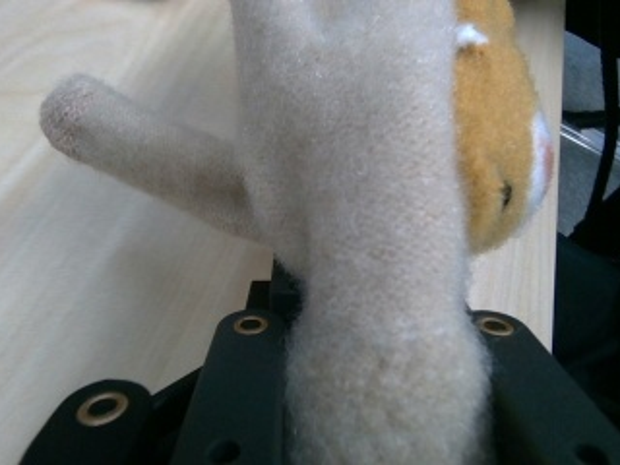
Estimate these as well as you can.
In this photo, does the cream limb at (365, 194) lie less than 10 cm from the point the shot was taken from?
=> yes
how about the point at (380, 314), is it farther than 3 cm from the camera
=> yes
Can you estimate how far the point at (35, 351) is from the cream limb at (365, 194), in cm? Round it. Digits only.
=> 12
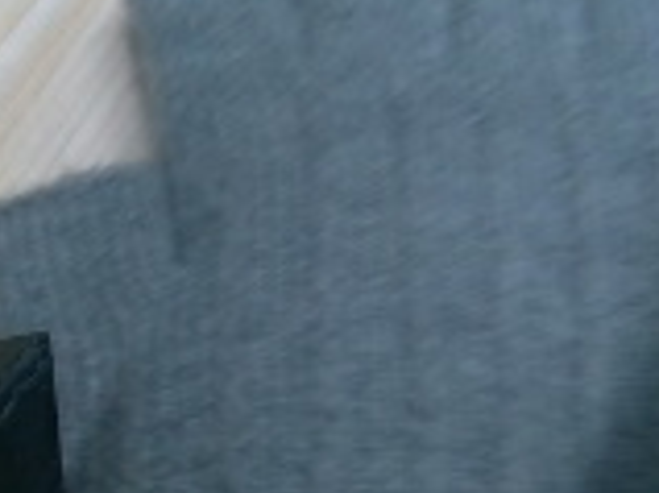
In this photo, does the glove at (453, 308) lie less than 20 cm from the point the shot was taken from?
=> yes
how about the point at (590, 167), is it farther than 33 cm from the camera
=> no
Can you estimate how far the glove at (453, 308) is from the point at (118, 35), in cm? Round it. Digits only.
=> 7
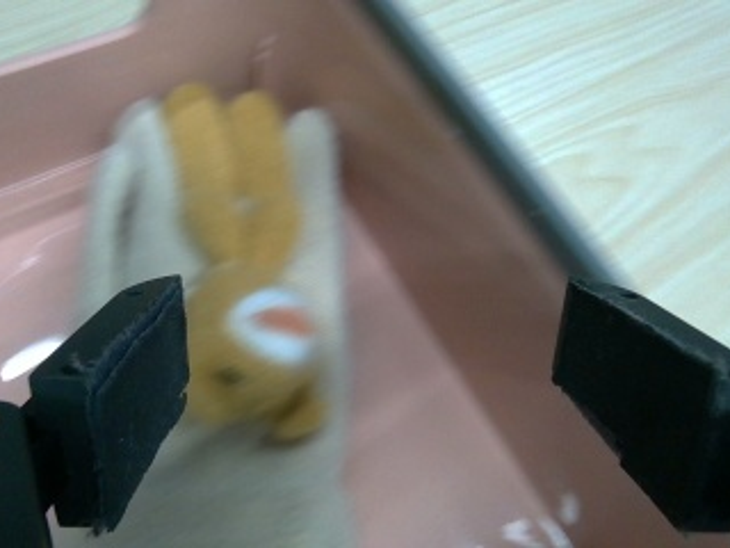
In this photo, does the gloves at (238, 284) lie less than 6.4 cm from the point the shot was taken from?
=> no
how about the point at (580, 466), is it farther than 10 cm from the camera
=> yes
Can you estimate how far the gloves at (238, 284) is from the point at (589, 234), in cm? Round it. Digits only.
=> 17
